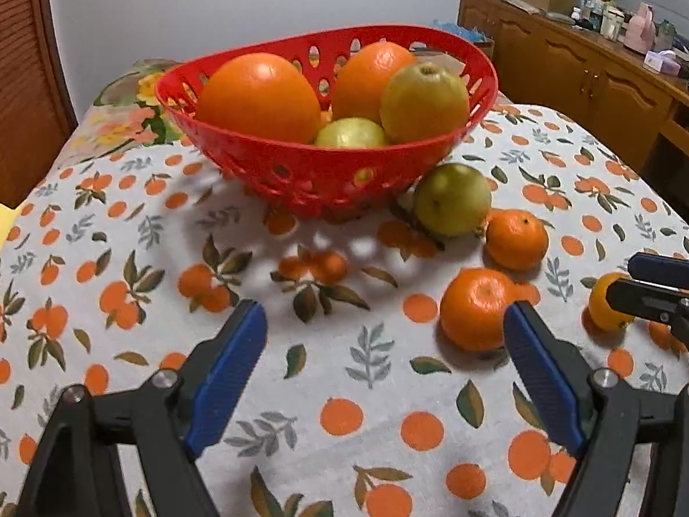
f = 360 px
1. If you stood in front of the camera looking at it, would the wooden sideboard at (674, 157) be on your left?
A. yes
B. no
A. yes
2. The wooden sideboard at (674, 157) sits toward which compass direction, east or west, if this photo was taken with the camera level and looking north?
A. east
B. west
A. east
